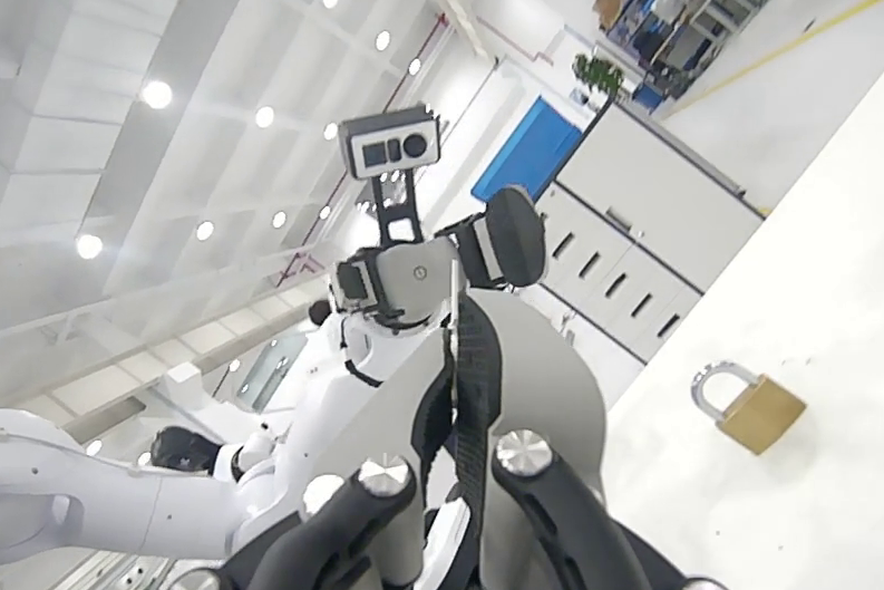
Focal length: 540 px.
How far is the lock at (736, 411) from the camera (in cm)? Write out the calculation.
Physical size ~ 4.4 cm
Edges: (722, 432), (763, 374)
Size in the image = sqrt((763 - 722)**2 + (432 - 374)**2) = 71 px
Distance = focal length * physical size / size in the image = 540 * 4.4 / 71 = 33.5 cm
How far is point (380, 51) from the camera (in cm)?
611.6
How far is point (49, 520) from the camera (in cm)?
48.1
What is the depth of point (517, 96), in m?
6.461
